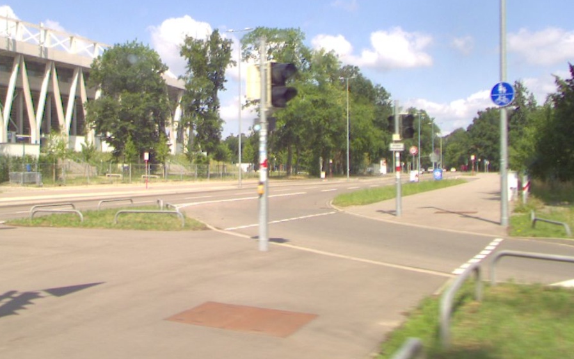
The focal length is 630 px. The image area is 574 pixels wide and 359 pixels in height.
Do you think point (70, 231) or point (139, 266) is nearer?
point (139, 266)

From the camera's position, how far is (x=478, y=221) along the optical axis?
59.3 ft

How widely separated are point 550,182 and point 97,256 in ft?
86.3

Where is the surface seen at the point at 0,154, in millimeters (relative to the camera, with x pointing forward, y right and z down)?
(59032, -28541, -2274)

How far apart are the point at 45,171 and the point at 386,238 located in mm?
54824

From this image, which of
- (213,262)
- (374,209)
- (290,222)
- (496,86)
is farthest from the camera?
(374,209)

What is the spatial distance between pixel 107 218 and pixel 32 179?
147 feet

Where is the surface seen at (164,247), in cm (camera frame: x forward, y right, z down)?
(1105, -219, 117)

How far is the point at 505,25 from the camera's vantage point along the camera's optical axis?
1668 centimetres

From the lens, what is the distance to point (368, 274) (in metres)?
8.61

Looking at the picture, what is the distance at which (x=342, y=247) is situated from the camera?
1190 centimetres

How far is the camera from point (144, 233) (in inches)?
534

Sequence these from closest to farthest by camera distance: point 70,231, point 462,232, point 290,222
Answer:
point 70,231, point 462,232, point 290,222

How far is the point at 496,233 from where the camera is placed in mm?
15163

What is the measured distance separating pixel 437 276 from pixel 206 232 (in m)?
6.83

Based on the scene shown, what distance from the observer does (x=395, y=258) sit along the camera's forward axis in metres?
10.5

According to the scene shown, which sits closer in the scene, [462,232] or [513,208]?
[462,232]

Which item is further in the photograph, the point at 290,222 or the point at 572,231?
the point at 290,222

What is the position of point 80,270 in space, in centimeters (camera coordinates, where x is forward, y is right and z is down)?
(839, -285, 121)

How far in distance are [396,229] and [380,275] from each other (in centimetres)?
766

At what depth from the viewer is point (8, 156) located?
56840mm

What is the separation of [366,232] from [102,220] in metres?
6.65

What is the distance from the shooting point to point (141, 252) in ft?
33.8
